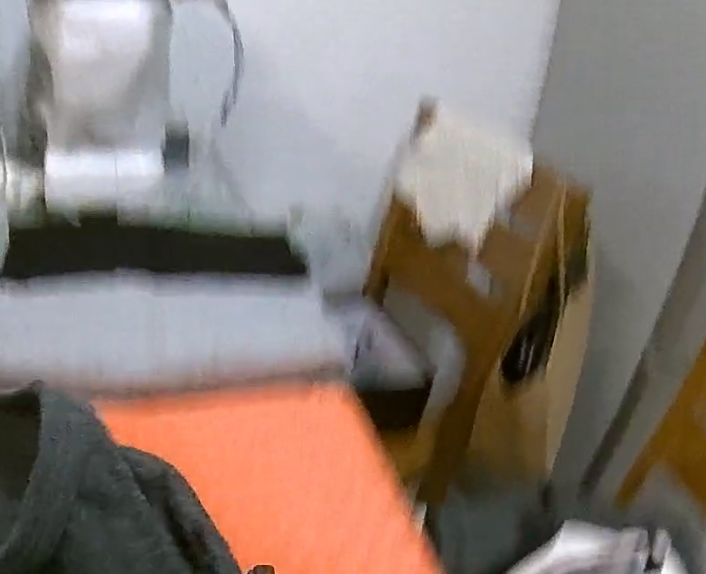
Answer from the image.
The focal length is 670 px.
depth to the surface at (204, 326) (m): 0.544
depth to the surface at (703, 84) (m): 0.952
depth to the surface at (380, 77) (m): 1.224
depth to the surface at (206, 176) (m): 0.991
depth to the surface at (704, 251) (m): 0.982
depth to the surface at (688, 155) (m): 1.000
